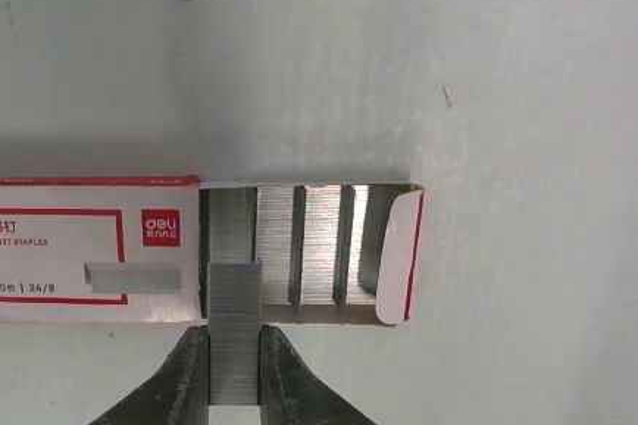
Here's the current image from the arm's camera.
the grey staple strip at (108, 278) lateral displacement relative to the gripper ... 3.4 centimeters left
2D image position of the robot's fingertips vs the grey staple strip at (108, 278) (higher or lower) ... lower
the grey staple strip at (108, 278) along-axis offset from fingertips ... 1.5 centimeters
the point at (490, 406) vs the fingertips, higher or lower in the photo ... lower
